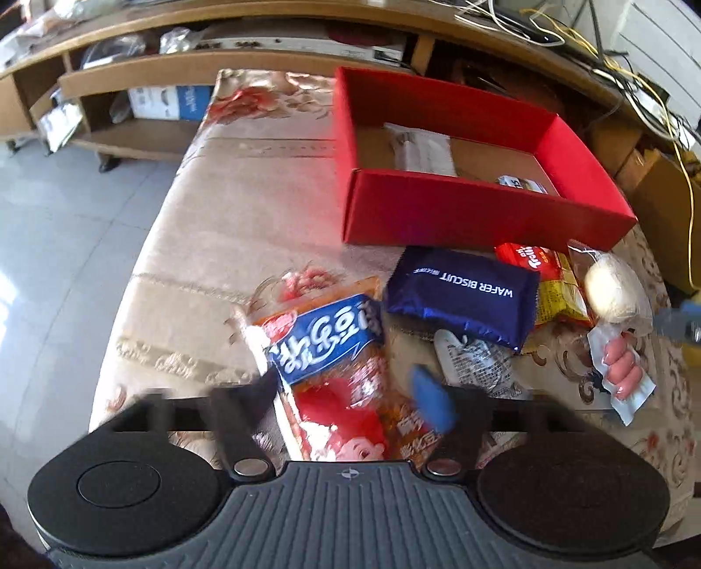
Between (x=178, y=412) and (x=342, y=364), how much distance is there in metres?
0.071

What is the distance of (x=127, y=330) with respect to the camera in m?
0.183

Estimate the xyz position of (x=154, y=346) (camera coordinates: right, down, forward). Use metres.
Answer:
(-0.125, 0.033, 0.182)

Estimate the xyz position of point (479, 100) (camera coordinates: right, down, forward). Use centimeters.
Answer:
(14.7, -22.2, 30.4)

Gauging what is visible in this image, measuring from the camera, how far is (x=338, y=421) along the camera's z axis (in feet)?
0.417

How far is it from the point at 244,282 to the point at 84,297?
49.8 centimetres

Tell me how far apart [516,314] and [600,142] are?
58.6 cm

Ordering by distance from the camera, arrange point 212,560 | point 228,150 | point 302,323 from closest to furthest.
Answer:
point 212,560 < point 302,323 < point 228,150

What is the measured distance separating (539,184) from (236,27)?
50.2 cm

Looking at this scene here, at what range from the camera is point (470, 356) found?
7.66 inches

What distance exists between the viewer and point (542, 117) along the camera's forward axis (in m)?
0.317

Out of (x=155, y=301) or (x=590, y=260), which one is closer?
(x=155, y=301)

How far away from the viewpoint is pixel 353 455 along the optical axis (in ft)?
0.397

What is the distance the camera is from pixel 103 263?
1.653ft

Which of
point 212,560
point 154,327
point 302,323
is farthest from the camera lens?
point 154,327

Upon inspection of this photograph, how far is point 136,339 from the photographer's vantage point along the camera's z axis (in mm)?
181

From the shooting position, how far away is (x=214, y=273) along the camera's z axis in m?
0.214

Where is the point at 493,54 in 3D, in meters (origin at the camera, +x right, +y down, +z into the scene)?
(0.189, -0.319, 0.316)

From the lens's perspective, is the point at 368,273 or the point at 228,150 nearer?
the point at 368,273

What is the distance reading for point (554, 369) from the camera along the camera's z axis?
0.213m

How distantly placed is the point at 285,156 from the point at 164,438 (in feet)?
0.913

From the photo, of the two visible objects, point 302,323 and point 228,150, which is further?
point 228,150

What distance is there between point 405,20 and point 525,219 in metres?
0.279
